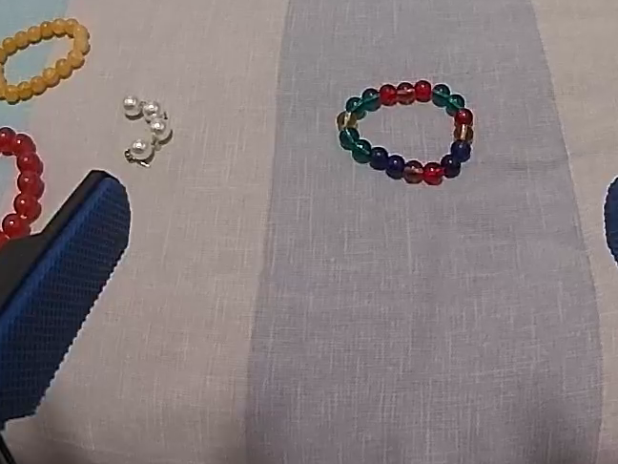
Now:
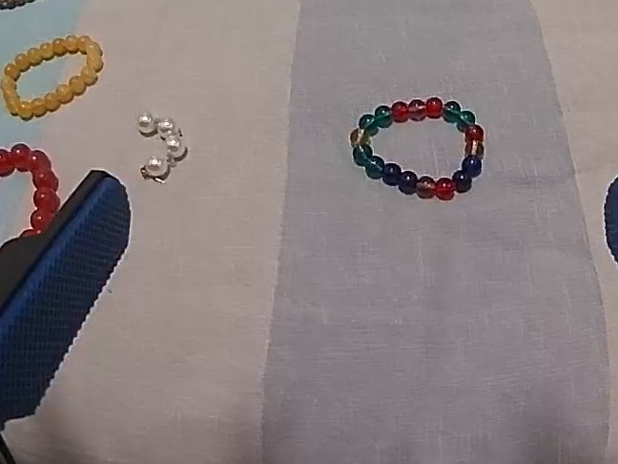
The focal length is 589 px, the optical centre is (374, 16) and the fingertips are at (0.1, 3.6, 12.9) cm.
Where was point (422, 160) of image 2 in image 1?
[411, 144]
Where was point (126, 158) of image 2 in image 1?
[113, 143]
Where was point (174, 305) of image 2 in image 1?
[162, 295]
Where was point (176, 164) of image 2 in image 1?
[161, 148]
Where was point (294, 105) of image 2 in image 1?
[282, 89]
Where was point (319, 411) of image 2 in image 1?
[305, 402]
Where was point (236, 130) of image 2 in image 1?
[226, 115]
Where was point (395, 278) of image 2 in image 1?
[383, 266]
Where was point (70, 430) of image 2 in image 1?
[60, 421]
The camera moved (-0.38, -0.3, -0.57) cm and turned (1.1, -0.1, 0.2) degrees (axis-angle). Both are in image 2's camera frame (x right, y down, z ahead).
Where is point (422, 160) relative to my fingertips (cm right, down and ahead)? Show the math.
In image 1: (411, 144)
Lens distortion: small
Without the rotation = (411, 144) rotated by (-1.1, 0.1, -0.2) degrees = (413, 156)
Disparity in x = 413 − 422 = -9 px, too small to triangulate
Estimated depth ≈ 29.1 cm
Right of the camera ≈ 2.4 cm
Down from the camera ≈ 7.3 cm
Offset = (right, down, depth) − fingertips = (2.4, 7.3, 29.1) − (0.1, 3.6, 12.9) = (2.3, 3.7, 16.2) cm
Between the fingers? no
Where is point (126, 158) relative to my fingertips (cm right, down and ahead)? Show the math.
In image 1: (113, 143)
Lens distortion: too large to triangulate
Estimated depth ≈ 28.9 cm
Right of the camera ≈ -13.3 cm
Down from the camera ≈ 7.6 cm
Offset = (right, down, depth) − fingertips = (-13.3, 7.6, 28.9) − (0.1, 3.6, 12.9) = (-13.4, 4.0, 16.0) cm
Between the fingers? no
